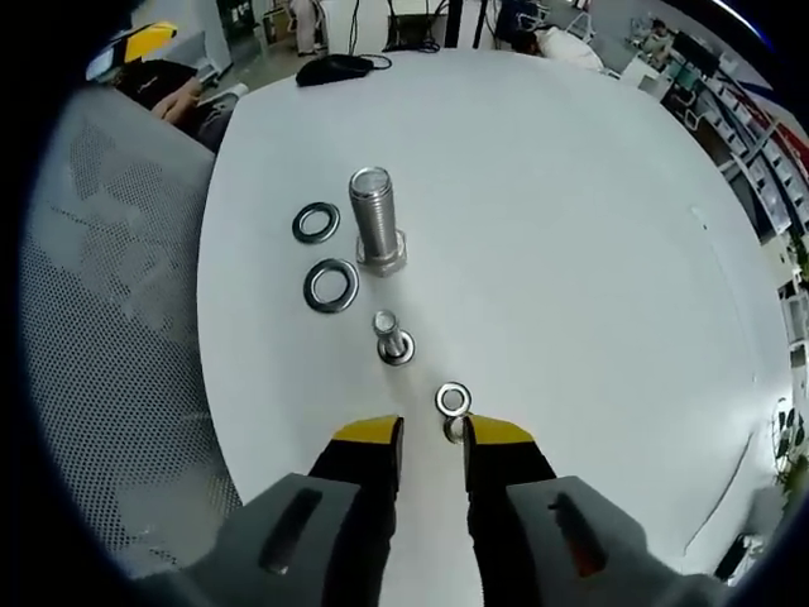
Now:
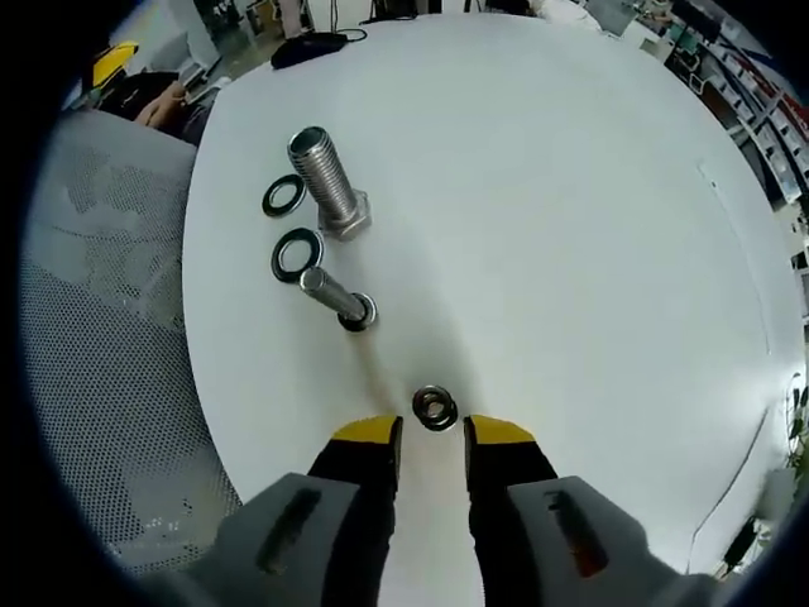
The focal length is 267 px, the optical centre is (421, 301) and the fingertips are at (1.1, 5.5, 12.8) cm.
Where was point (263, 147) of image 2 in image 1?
[288, 167]
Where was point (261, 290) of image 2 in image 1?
[290, 315]
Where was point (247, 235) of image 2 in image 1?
[274, 258]
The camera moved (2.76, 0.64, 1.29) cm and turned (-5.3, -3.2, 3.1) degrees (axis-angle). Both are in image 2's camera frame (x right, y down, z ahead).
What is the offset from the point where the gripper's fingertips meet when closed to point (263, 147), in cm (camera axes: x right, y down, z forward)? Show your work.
In image 1: (288, 167)
Lens distortion: too large to triangulate
Depth by eye ~ 17.9 cm
Right of the camera ~ -14.3 cm
Down from the camera ~ -13.9 cm
From the fingertips = (right, down, depth) - fingertips = (-14.3, -13.9, 17.9) - (1.1, 5.5, 12.8) = (-15.4, -19.4, 5.1) cm
Would closing now pinch that exact spot? no
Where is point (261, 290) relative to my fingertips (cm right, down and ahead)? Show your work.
In image 1: (290, 315)
Lens distortion: too large to triangulate
Depth by eye ~ 14.6 cm
Right of the camera ~ -10.1 cm
Down from the camera ~ -0.7 cm
From the fingertips = (right, down, depth) - fingertips = (-10.1, -0.7, 14.6) - (1.1, 5.5, 12.8) = (-11.2, -6.2, 1.8) cm
Would closing now pinch that exact spot? no
